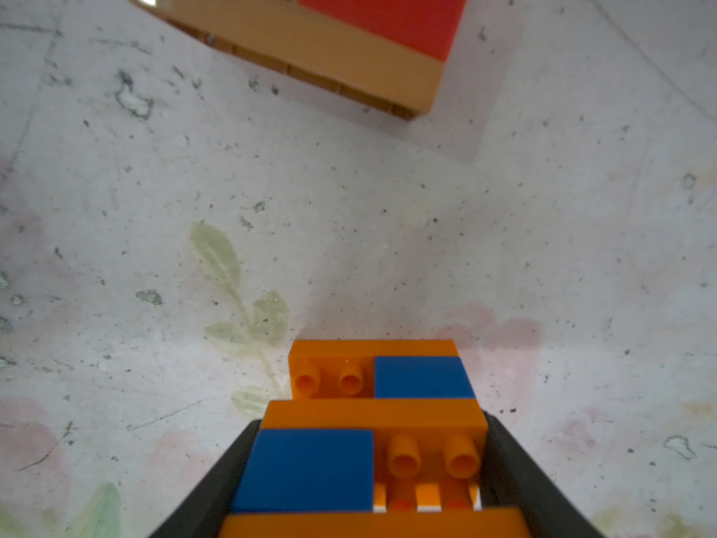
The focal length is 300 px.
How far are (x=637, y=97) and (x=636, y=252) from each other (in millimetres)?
48

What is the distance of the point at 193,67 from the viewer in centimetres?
9.1

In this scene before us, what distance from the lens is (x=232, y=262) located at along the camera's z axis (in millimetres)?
112

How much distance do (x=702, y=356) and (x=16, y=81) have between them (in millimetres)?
258

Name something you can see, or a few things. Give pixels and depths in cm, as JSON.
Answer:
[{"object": "counter", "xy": [595, 234], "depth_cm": 10.2}]

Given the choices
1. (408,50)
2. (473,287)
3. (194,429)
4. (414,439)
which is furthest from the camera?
(194,429)

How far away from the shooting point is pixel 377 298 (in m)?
0.114

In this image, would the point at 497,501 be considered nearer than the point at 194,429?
Yes

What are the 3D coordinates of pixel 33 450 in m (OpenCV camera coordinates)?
(-0.153, 0.080, 0.149)

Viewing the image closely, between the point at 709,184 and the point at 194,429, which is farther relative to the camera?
the point at 194,429

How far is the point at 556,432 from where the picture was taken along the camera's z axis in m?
0.133

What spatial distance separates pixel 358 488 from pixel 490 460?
33mm

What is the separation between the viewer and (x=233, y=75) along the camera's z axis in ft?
0.298

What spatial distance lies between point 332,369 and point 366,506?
1.94 inches

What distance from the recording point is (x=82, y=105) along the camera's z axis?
0.096 m

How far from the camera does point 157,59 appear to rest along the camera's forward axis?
0.297 ft

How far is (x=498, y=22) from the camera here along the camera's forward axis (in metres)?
0.083

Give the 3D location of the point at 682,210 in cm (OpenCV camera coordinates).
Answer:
(11.0, -1.8, 9.8)
